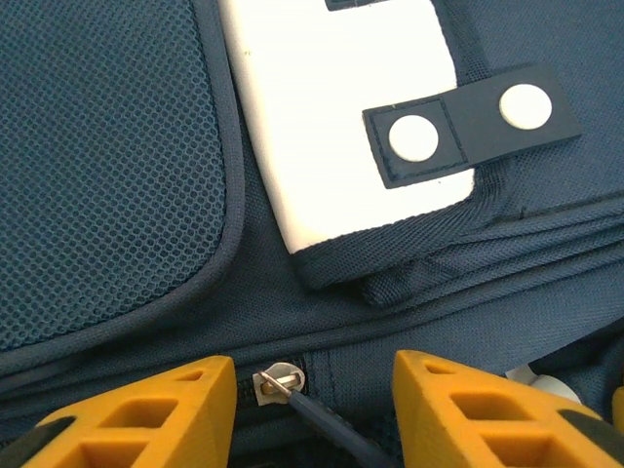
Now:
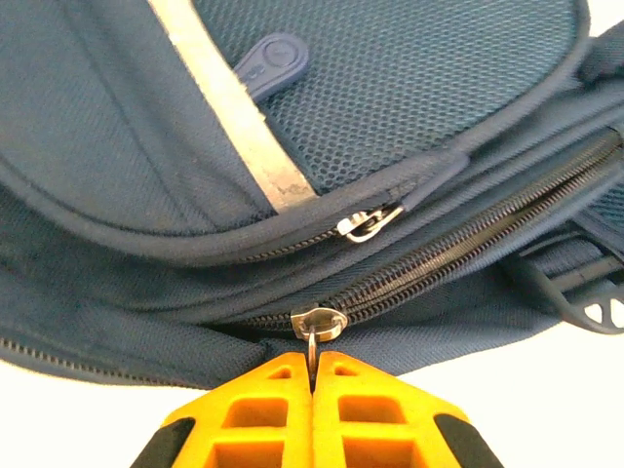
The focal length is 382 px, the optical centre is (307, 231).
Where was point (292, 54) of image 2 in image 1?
out of view
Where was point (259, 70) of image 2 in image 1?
out of view
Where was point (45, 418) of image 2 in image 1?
out of view
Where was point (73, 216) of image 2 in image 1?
out of view
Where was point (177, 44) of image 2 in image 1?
out of view
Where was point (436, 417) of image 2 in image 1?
on the gripper
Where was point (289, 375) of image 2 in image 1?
on the gripper
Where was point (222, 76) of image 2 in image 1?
out of view
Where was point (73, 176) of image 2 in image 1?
out of view
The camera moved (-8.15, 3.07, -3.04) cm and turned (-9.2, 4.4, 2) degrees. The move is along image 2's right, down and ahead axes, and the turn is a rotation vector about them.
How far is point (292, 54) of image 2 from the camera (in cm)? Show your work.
Same point in image 1: out of view, so can't triangulate
Depth ≈ 8.7 cm
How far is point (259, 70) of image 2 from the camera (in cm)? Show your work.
Same point in image 1: out of view, so can't triangulate
Depth ≈ 8.6 cm
